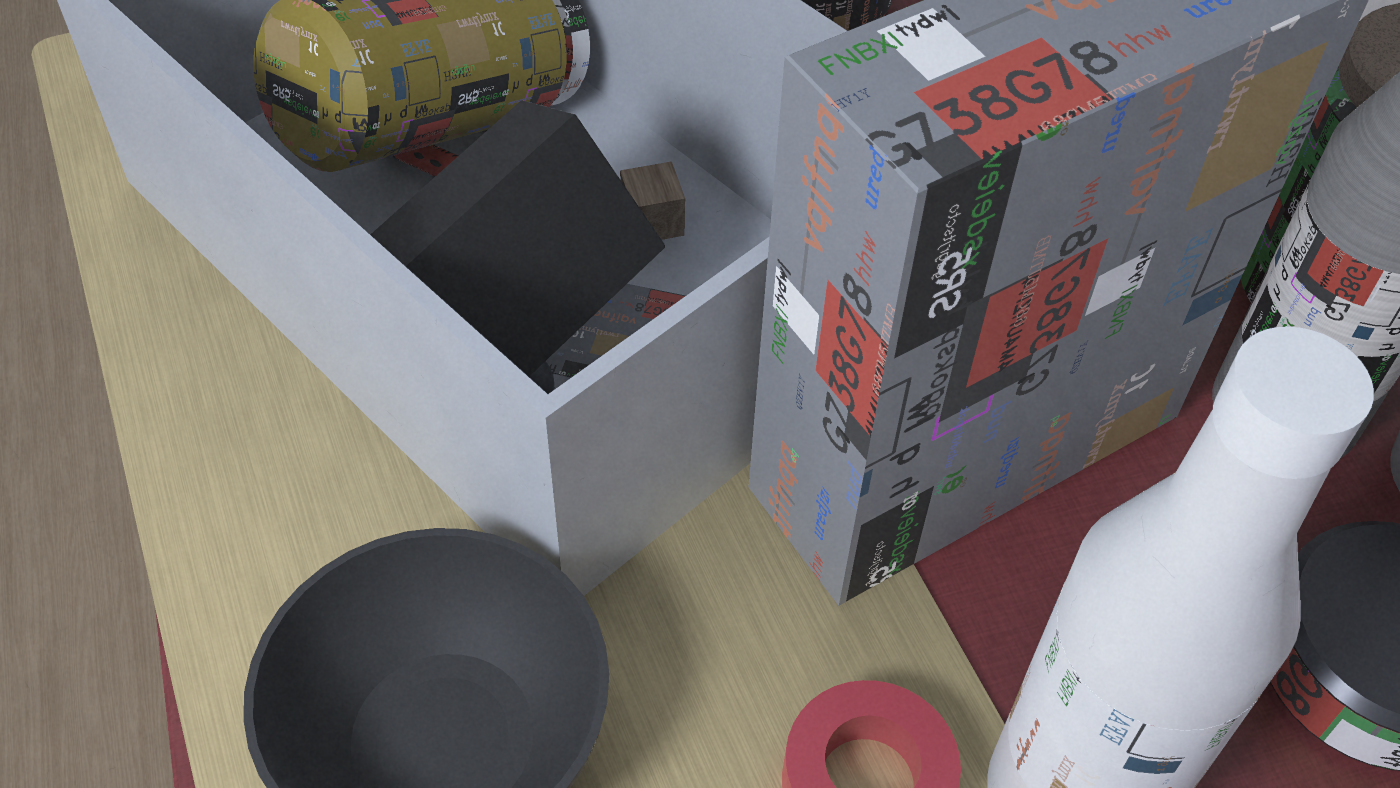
**Question:** Measure the straight-line distance from the bowl @ (x=428, y=670) to pixel (x=123, y=136). [m]
**Answer:** approx. 0.277m

**Question:** How far does the camera sit from the bowl @ (x=428, y=670)? [m]
**Answer:** approx. 0.536m

**Question:** How far away does the bottle @ (x=1188, y=585) sit from the point where this was shot? [m]
**Answer:** approx. 0.375m

**Question:** From the camera's point of view, which is nearer: the box @ (x=1008, y=250) or the jar @ (x=409, y=71)?
**Answer:** the box

**Question:** Estimate depth: pixel (x=1301, y=303). [m]
**Answer:** approx. 0.547m

**Question:** Compute the depth of pixel (x=1340, y=751) in camera coordinates. [m]
**Answer:** approx. 0.527m

**Question:** How far from the camera would you say pixel (x=153, y=708) is? [m]
**Answer:** approx. 1.484m

**Question:** Depth reading at pixel (x=123, y=136)? [m]
**Answer:** approx. 0.645m

